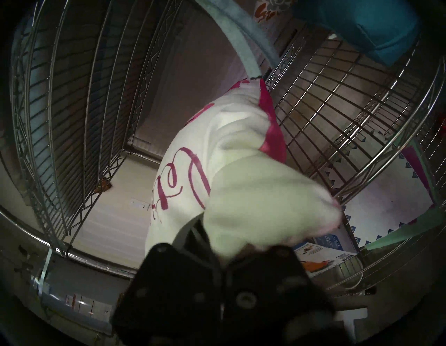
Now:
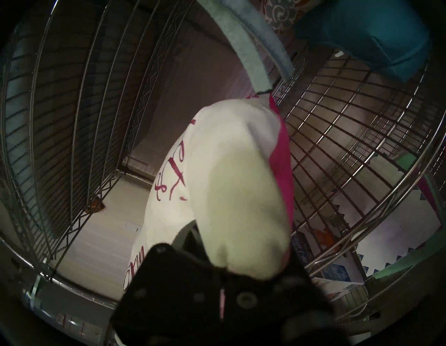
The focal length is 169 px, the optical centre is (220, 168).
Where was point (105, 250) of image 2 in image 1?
[113, 228]
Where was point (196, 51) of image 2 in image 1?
[195, 30]
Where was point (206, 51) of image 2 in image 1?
[206, 29]
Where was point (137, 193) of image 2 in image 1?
[143, 171]
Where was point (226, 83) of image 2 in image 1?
[226, 61]
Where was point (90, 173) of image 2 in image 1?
[100, 152]
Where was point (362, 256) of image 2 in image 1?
[354, 228]
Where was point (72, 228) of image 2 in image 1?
[84, 205]
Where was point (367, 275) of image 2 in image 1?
[359, 246]
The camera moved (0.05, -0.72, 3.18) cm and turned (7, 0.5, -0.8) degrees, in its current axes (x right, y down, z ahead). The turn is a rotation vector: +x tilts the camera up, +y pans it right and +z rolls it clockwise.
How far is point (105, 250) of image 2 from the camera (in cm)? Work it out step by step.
In image 1: (113, 228)
Lens distortion: too large to triangulate
Depth ≈ 108.3 cm
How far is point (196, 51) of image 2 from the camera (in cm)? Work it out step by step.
In image 1: (195, 30)
Lens distortion: too large to triangulate
Depth ≈ 54.7 cm
